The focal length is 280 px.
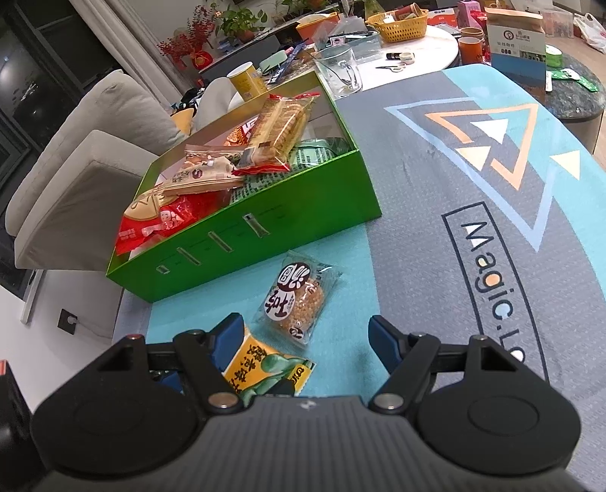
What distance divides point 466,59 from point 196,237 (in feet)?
2.57

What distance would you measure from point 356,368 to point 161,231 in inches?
7.68

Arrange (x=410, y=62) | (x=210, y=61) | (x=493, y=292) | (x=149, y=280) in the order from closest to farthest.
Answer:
(x=493, y=292) < (x=149, y=280) < (x=410, y=62) < (x=210, y=61)

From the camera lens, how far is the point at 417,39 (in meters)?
0.61

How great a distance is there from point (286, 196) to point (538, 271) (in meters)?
0.18

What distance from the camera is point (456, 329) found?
151 mm

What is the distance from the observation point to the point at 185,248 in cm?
22.4

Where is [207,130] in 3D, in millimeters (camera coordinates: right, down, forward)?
(-133, -164, 339)

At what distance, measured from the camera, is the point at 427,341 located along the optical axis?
0.09 metres

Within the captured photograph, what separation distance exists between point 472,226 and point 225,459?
204 mm

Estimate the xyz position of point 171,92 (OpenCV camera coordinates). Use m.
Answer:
(-1.063, -1.254, 1.782)

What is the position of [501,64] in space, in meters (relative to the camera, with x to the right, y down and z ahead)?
(0.433, -0.415, 0.403)

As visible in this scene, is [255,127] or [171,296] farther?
[171,296]

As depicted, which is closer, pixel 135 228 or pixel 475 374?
pixel 475 374

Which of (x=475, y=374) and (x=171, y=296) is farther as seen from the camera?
(x=171, y=296)

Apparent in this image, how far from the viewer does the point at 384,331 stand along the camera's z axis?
0.11m

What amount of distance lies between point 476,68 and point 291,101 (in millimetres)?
288

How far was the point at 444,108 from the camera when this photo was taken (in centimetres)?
26.1

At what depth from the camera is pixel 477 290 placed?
6.17 inches

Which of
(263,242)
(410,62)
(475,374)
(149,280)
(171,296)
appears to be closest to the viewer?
(475,374)

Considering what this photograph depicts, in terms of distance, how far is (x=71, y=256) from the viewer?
1.866 ft

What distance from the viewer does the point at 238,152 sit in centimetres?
27.6

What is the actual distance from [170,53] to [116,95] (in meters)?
1.97
